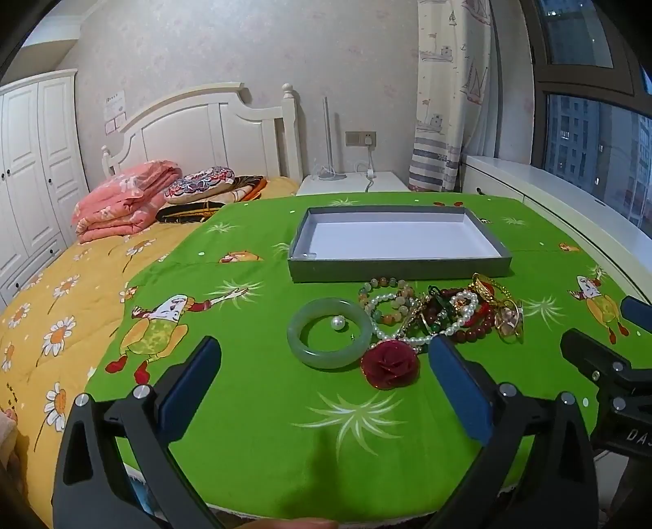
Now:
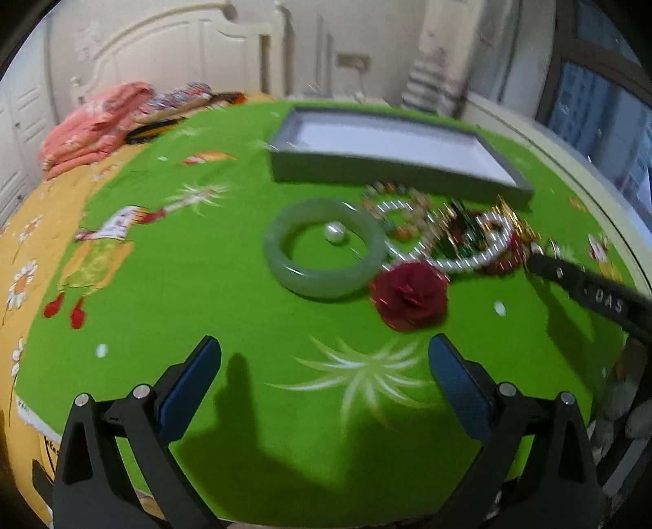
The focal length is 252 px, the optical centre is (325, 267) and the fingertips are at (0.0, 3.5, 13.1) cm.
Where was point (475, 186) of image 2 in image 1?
[458, 264]
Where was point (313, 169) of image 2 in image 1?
[323, 272]
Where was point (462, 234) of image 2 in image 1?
[438, 313]
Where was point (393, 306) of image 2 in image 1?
[374, 372]
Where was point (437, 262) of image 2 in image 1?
[411, 339]
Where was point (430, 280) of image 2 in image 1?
[399, 354]
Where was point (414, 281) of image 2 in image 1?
[388, 356]
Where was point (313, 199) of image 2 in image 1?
[322, 299]
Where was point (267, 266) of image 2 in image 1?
[288, 348]
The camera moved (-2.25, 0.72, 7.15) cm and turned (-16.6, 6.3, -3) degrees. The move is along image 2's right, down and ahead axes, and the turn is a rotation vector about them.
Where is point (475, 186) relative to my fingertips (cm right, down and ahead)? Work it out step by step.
Same point in image 1: (458, 264)
Lens distortion: too large to triangulate
Estimated depth ≈ 21.1 cm
Right of the camera ≈ 15.1 cm
Down from the camera ≈ -8.2 cm
From the fingertips = (right, down, depth) - fingertips = (15.1, -8.2, 21.1) - (0.0, 3.5, 13.1) = (15.1, -11.7, 8.0) cm
Is that point where the fingertips would close? no
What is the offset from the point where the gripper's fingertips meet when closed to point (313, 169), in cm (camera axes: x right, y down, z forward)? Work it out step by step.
Same point in image 1: (323, 272)
Lens distortion: too large to triangulate
Estimated depth ≈ 20.8 cm
Right of the camera ≈ -1.0 cm
Down from the camera ≈ -8.6 cm
From the fingertips = (right, down, depth) - fingertips = (-1.0, -8.6, 20.8) - (0.0, 3.5, 13.1) = (-1.0, -12.1, 7.7) cm
Is that point where the fingertips would close? no
